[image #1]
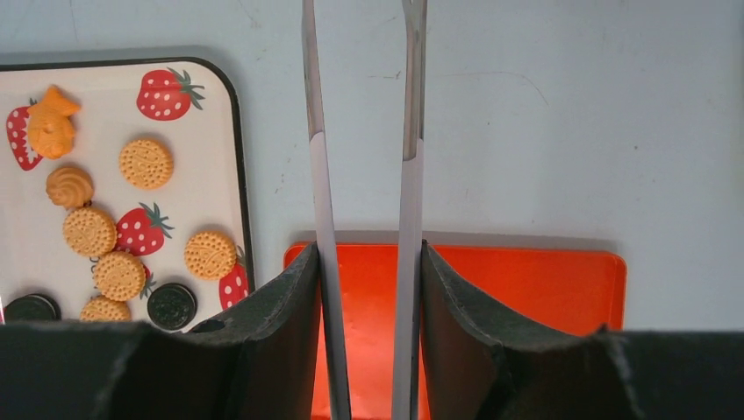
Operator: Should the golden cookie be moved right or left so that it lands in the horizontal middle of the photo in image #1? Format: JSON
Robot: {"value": "right"}
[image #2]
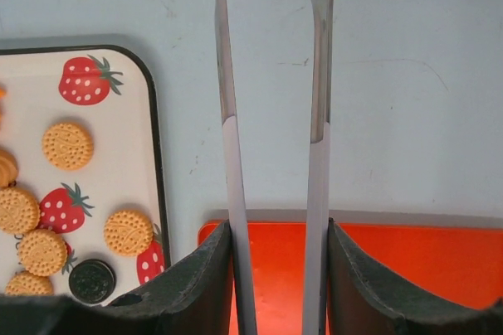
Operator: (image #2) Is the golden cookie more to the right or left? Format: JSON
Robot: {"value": "left"}
